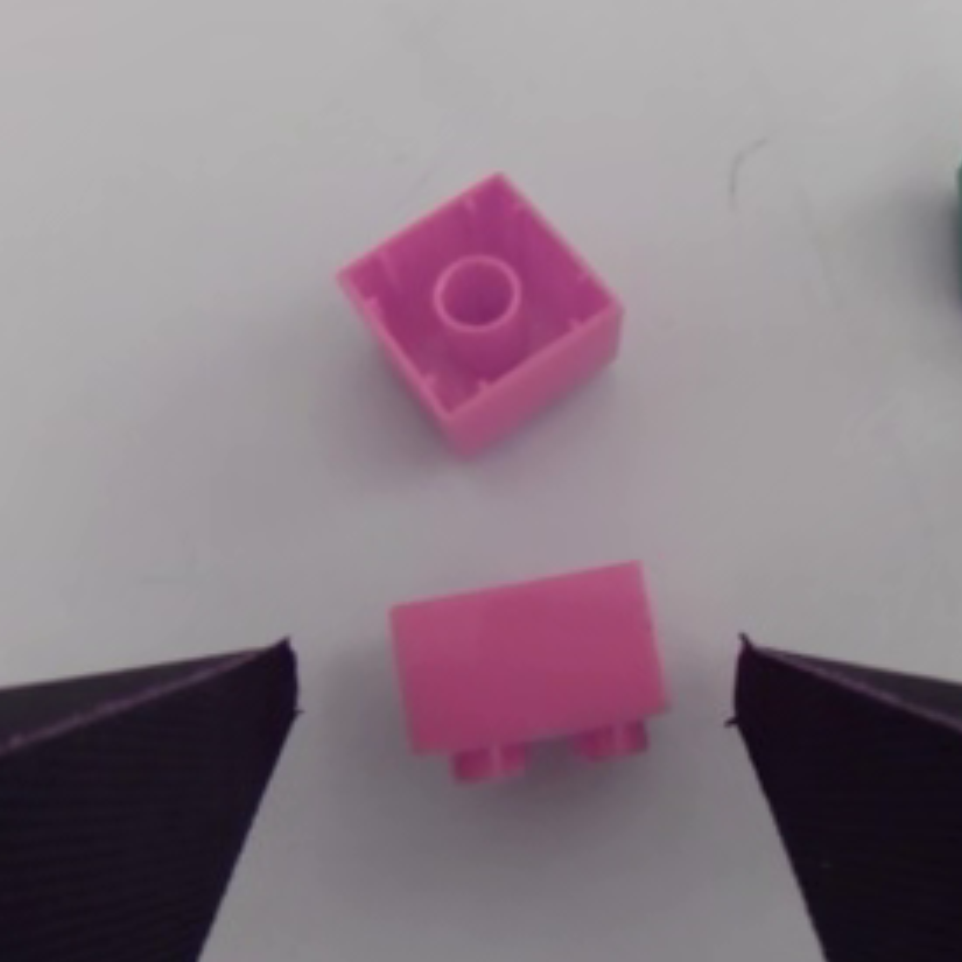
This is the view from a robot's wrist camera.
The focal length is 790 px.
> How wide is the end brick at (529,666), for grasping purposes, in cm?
1.9cm.
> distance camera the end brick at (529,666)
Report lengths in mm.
91mm.
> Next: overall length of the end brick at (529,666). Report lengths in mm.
30mm.
